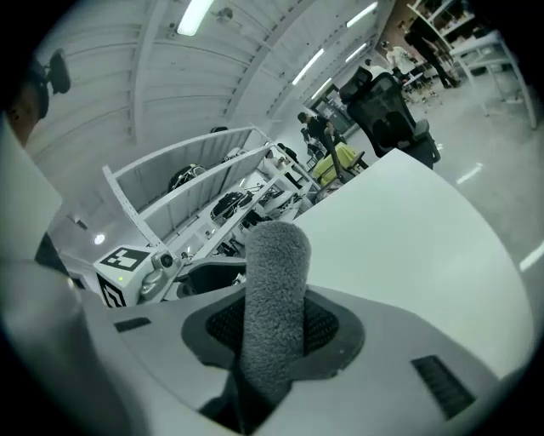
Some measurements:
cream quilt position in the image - cream quilt not found
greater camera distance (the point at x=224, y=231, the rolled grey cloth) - the point at x=224, y=231
